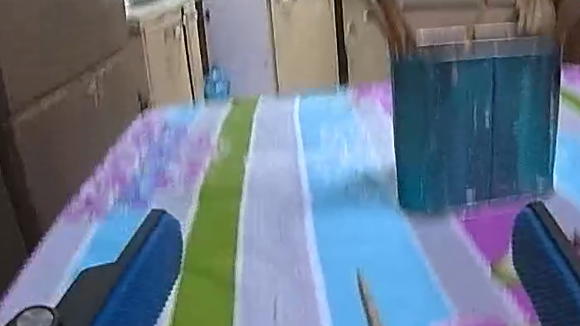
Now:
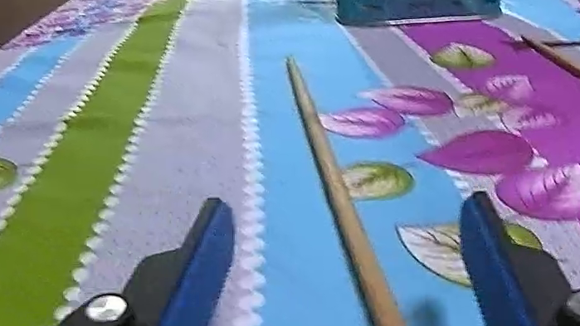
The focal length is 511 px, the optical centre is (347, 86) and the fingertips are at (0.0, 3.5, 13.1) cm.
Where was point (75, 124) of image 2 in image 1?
out of view
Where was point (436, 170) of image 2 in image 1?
out of view
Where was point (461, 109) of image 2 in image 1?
out of view
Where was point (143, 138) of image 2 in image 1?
out of view
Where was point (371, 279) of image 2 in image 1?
out of view
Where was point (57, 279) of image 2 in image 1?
out of view
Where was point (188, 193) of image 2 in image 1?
out of view
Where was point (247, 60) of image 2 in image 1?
[318, 268]
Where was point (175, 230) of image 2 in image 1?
out of view
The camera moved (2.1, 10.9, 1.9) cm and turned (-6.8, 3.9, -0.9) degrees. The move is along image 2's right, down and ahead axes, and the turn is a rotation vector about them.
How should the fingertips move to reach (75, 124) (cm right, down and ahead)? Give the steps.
In image 1: out of view, so can't triangulate
Depth ≈ 25.0 cm
Right of the camera ≈ -14.8 cm
Down from the camera ≈ 2.0 cm
Offset = (right, down, depth) - fingertips = (-14.8, 2.0, 25.0) - (0.0, 3.5, 13.1) = (-14.8, -1.5, 11.9) cm
Is that point where the fingertips would close? no
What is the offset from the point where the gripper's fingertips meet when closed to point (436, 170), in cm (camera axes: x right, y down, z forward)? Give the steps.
In image 1: out of view, so can't triangulate
Depth ≈ 20.1 cm
Right of the camera = (x - centre x) * depth / focal length = (436 - 347) * 20.1 / 511 = 3.5 cm
Down from the camera = (y - centre y) * depth / focal length = (170 - 86) * 20.1 / 511 = 3.3 cm
Offset = (right, down, depth) - fingertips = (3.5, 3.3, 20.1) - (0.0, 3.5, 13.1) = (3.5, -0.2, 7.0) cm
Is that point where the fingertips would close? no
